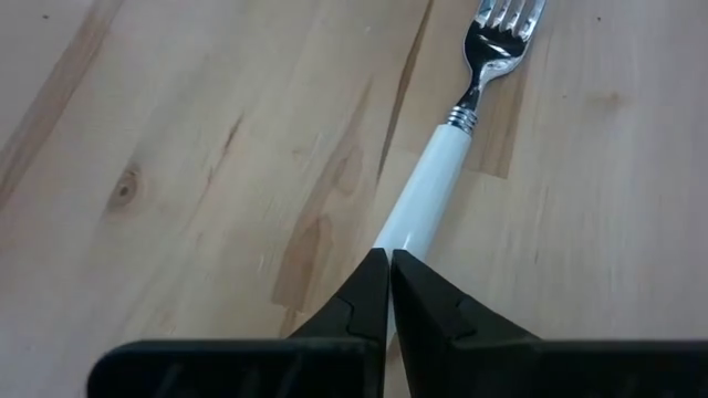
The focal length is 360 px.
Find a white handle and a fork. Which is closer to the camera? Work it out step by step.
White handle: at (406, 233), depth ≈ 11.1 cm
Fork: at (500, 34), depth ≈ 13.9 cm
Depths: 11.1 < 13.9
Closer: white handle
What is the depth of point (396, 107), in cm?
13.4
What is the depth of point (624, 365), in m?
0.04
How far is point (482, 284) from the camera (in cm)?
11.9
